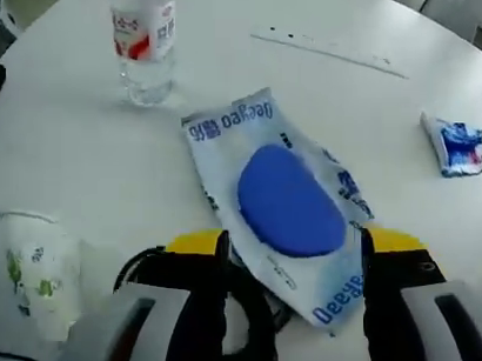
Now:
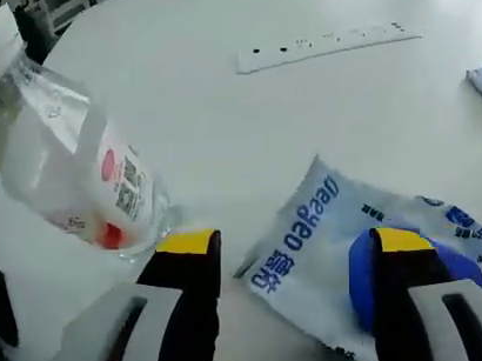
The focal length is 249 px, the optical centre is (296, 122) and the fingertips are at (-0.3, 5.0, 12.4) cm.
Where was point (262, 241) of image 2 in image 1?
[209, 110]
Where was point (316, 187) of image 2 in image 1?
[258, 102]
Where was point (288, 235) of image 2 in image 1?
[226, 116]
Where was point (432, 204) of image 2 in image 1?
[329, 158]
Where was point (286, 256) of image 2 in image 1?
[217, 128]
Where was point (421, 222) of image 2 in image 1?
[315, 166]
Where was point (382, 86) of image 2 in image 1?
[346, 87]
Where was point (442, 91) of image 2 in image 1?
[397, 118]
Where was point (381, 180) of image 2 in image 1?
[305, 128]
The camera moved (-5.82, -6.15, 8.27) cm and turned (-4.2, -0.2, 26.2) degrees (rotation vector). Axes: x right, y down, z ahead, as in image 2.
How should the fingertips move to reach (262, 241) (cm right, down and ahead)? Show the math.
Match in image 1: (209, 110)
Lens distortion: too large to triangulate
Depth by eye ≈ 15.5 cm
Right of the camera ≈ -2.3 cm
Down from the camera ≈ 8.1 cm
Offset = (right, down, depth) − fingertips = (-2.3, 8.1, 15.5) − (-0.3, 5.0, 12.4) = (-2.0, 3.1, 3.1) cm
If I closed now, would that point be between the fingertips? no
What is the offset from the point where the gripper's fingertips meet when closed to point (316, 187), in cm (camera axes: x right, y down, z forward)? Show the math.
Match in image 1: (258, 102)
Lens distortion: small
Corrected for the turn = (258, 102) rotated by (4.2, 0.2, -26.2) degrees = (250, 103)
Disparity in y = 103 − 187 = -84 px
Pixels from centre = 103 − 122 = -19 px
Depth = (focal length × move down − pixels from centre × move ahead) ÷ disparity = (249 × (-6.15) − (-19) × 8.27) ÷ (-84) = (-1531.35 − (-157.13)) ÷ (-84) = -1374.22 ÷ (-84) = 16.4 cm
Right of the camera ≈ 1.4 cm
Down from the camera ≈ 4.4 cm
Offset = (right, down, depth) − fingertips = (1.4, 4.4, 16.4) − (-0.3, 5.0, 12.4) = (1.7, -0.6, 4.0) cm
If I closed now, would that point be between the fingertips? no
